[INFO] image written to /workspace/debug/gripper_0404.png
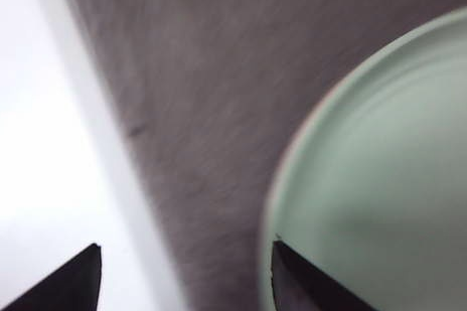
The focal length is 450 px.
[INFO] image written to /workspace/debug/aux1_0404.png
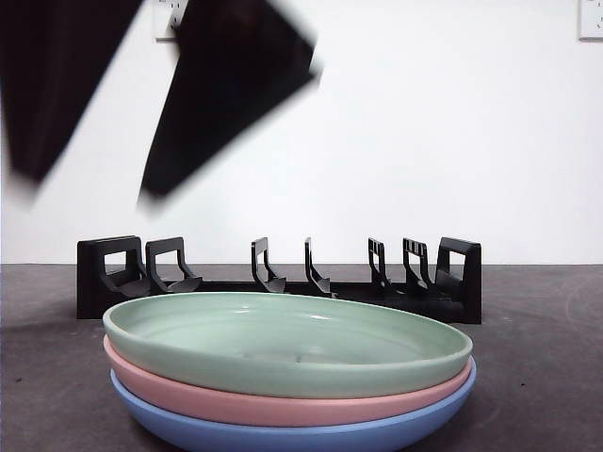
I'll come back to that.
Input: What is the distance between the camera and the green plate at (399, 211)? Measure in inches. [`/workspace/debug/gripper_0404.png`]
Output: 8.4 inches
